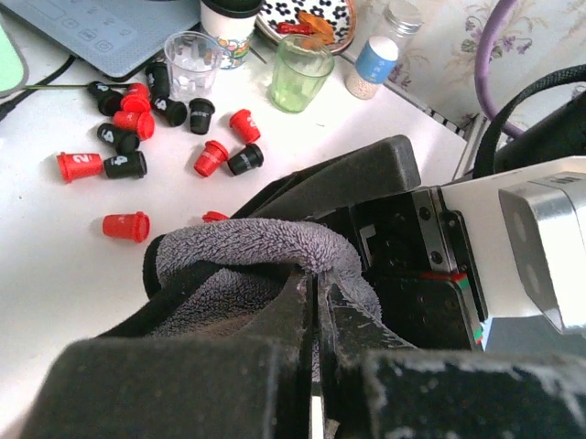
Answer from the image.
1. Is the surface at (357, 138) more remote from the camera than the surface at (85, 196)? (yes/no)
yes
2. Which is farther away in this picture, the surface at (192, 102) or the surface at (340, 197)?
the surface at (192, 102)
3. I'd like the distance from the camera to the surface at (334, 219). Measure in m. Roughly is fine.
approximately 0.19 meters
4. What's the distance between the surface at (357, 138) and the surface at (334, 219) (m)? Roughly is fine.
approximately 0.43 meters
5. Tell me the distance from the camera to the surface at (339, 129). Measure in m. Roughly is fine.
approximately 0.58 meters
6. Check whether the distance from the camera to the surface at (391, 21) exceeds 0.31 meters. (yes/no)
yes
7. Distance between the surface at (192, 102) and the surface at (340, 197) please
Measure in m. Roughly is fine.
approximately 0.40 meters
